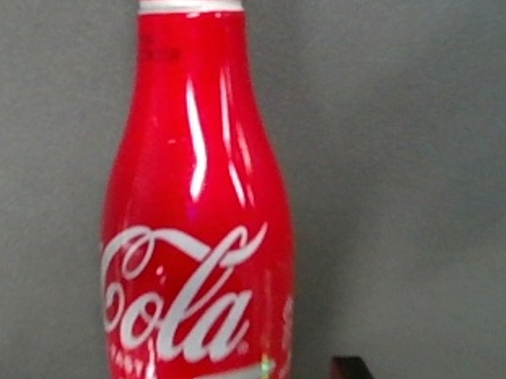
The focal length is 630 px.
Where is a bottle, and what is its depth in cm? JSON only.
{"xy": [197, 235], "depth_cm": 13.3}
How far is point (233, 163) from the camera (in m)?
0.14
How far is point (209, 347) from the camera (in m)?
0.14
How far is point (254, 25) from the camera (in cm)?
17.9
